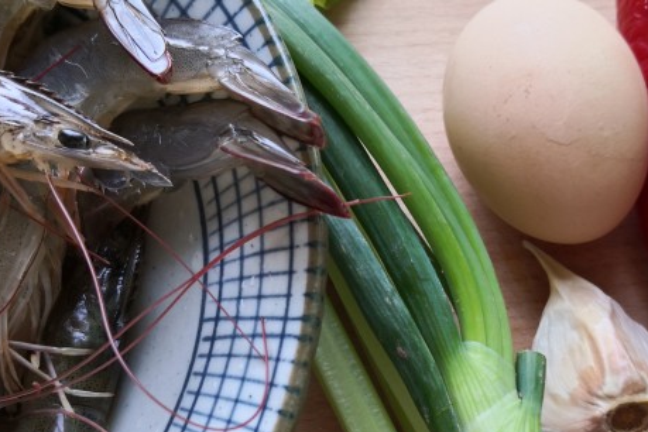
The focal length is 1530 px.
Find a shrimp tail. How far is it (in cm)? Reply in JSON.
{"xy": [284, 172], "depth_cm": 29.9}
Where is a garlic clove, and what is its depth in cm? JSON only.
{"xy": [602, 370], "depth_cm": 35.1}
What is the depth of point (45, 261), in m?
0.322
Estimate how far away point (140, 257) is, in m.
0.334
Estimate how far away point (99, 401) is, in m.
0.326
